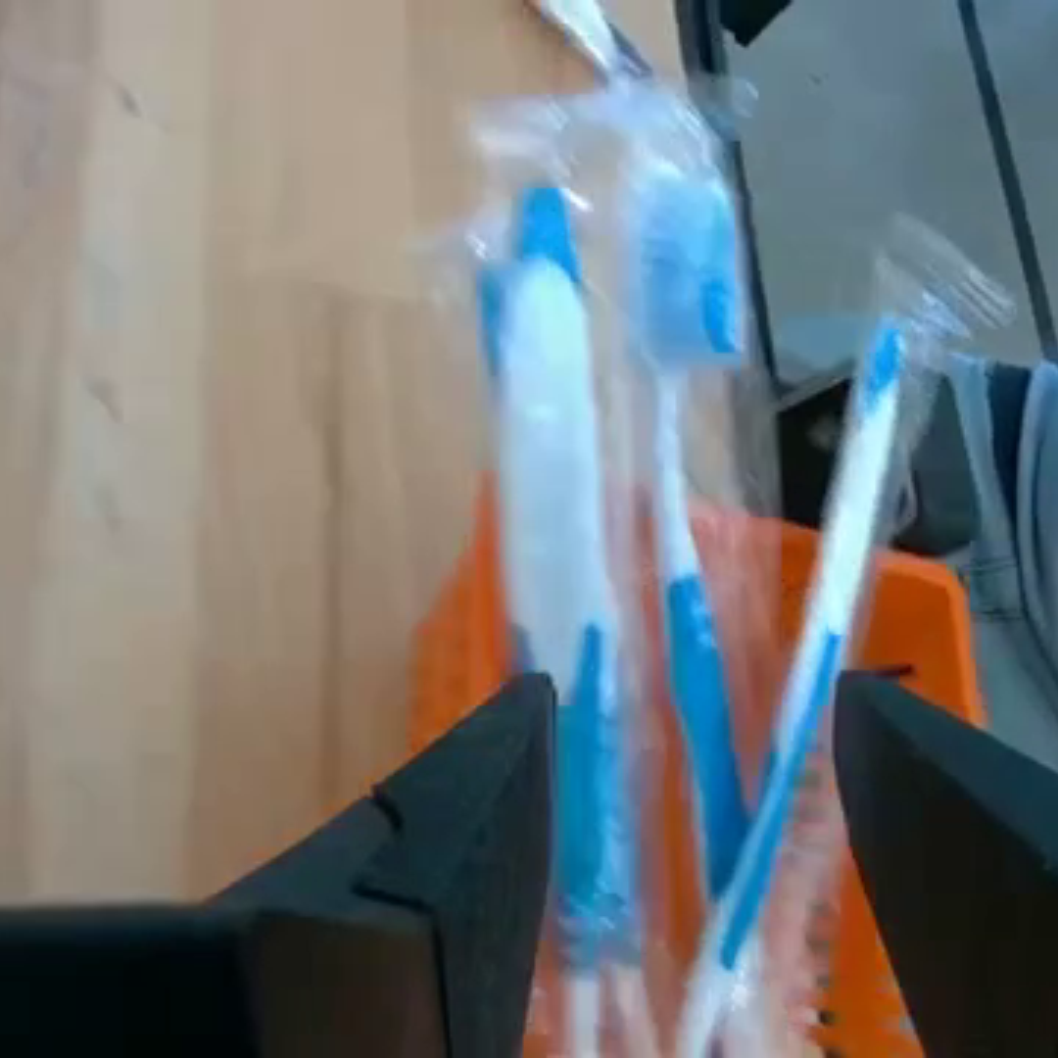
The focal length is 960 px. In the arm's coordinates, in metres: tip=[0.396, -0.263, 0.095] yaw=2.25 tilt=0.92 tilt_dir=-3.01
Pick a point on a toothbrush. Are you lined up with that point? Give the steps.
Toothbrush: at (565, 603)
Spot straight below the gripper: (378, 798)
Gap right in the picture ≈ -0.001 m
Gap up in the picture ≈ 0.019 m
Picture right, in the arm's axes = (cos(yaw), sin(yaw)) = (cos(2.25), sin(2.25)) = (-0.628, 0.778)
Picture up, in the arm's axes = (-sin(yaw), cos(yaw)) = (-0.778, -0.628)
Move = gap right × picture right + gap up × picture up = -0.001 × (-0.628, 0.778) + 0.019 × (-0.778, -0.628) = (-0.014, -0.013) m
Target = tip + move = (0.396, -0.263) + (-0.014, -0.013) = (0.382, -0.276) m
Length of the move = √((-0.014)² + (-0.013)²) = 0.019 m
Lined up (within 0.02 m)? 0.019 < 0.02, so yes
